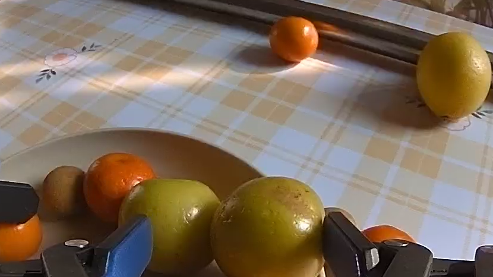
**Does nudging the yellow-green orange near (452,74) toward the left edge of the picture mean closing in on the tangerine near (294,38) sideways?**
yes

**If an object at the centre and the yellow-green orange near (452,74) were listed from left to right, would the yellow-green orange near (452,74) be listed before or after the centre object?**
after

